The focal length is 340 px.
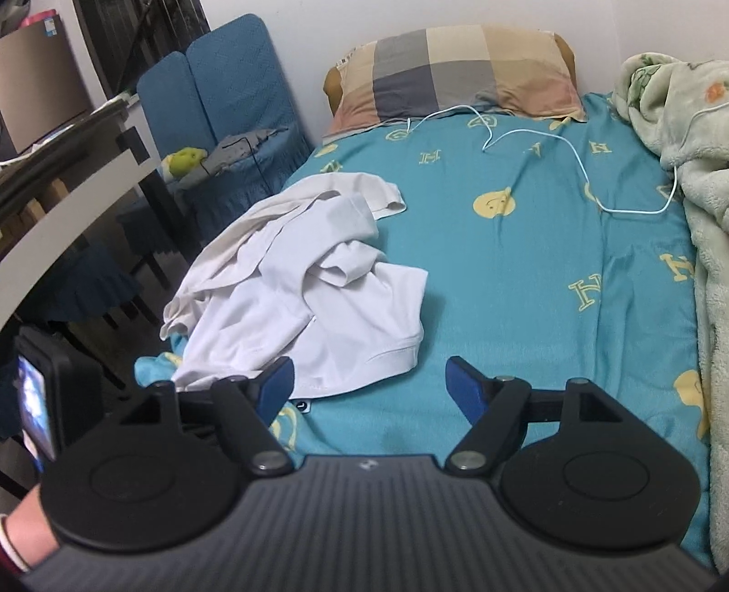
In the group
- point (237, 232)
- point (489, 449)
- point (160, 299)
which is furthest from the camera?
point (160, 299)

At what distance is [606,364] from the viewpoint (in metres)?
0.221

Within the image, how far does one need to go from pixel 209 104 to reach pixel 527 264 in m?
1.349

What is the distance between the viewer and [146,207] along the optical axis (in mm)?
1001

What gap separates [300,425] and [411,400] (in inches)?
3.54

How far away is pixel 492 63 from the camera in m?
0.740

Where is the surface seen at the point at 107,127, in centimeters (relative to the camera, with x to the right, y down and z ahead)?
(-64.5, -38.2, 56.8)

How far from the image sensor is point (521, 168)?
490 millimetres

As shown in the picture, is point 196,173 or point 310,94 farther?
point 310,94

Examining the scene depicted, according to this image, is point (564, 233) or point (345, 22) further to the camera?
point (345, 22)

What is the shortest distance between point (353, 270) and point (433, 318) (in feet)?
0.292

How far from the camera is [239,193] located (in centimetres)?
99.7

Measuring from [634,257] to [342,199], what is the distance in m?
0.361

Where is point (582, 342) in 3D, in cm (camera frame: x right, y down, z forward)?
(18.2, 5.0, 24.8)

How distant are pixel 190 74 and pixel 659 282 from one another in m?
1.563

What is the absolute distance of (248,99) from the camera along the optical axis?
1132 mm

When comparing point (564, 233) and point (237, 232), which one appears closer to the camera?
point (564, 233)

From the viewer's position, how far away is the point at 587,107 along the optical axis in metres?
0.652

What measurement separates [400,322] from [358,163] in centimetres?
47.5

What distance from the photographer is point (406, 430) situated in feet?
0.775

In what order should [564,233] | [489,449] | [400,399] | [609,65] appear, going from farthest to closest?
[609,65] → [564,233] → [400,399] → [489,449]

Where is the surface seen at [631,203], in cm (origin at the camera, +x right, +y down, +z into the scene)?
(37.4, -11.6, 37.1)

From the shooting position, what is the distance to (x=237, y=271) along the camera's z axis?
424 mm
